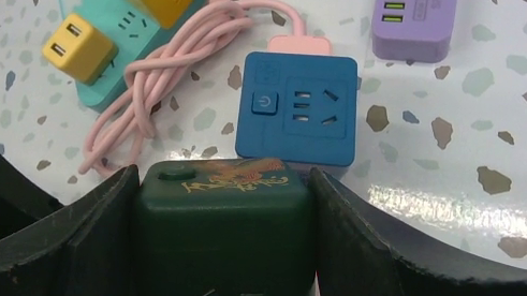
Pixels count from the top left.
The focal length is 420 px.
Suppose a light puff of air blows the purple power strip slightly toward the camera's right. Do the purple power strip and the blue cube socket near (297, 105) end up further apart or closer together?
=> Further apart.
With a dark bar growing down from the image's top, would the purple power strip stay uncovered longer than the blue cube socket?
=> No.
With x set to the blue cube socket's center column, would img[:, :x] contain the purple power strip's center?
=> No.
